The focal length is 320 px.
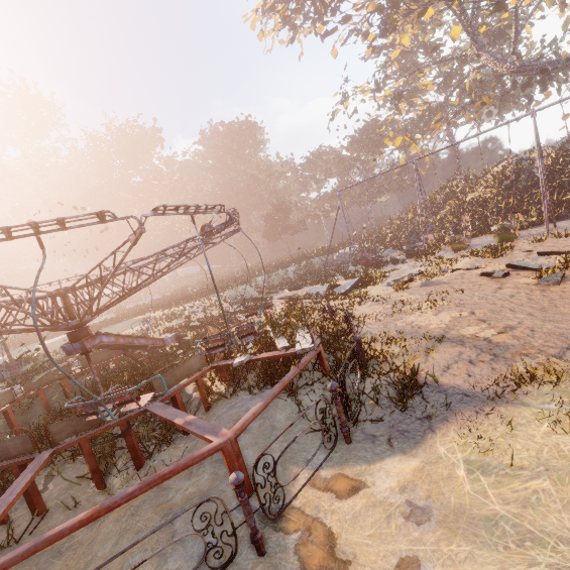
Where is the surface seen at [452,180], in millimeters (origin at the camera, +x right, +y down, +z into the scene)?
(17711, -11073, 35824)

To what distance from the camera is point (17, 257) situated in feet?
183

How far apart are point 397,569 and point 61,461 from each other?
296 inches

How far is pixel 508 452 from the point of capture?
146 inches

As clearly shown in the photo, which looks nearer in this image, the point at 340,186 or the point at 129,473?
the point at 129,473

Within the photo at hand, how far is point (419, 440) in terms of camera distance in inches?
174

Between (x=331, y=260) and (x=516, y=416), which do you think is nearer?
(x=516, y=416)

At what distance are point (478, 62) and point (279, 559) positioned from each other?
56932 mm

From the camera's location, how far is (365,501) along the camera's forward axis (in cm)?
370

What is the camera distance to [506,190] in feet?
79.8

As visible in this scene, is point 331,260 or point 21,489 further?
point 331,260

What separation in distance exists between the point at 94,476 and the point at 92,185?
69584 millimetres

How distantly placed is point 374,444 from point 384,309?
21.2ft

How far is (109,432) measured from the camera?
7342 millimetres

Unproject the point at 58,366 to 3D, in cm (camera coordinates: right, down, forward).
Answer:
(-275, 99, 374)

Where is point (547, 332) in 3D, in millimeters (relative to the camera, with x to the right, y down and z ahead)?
(4931, 911, 6301)

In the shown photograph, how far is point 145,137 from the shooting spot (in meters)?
66.7

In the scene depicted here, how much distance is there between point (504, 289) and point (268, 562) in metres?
10.4

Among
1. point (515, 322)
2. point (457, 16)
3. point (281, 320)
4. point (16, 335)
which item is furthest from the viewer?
point (16, 335)

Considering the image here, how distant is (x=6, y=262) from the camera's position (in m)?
54.1

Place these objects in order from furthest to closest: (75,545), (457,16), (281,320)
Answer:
1. (457,16)
2. (281,320)
3. (75,545)

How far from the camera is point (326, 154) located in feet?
229

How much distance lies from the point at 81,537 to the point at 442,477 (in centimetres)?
544
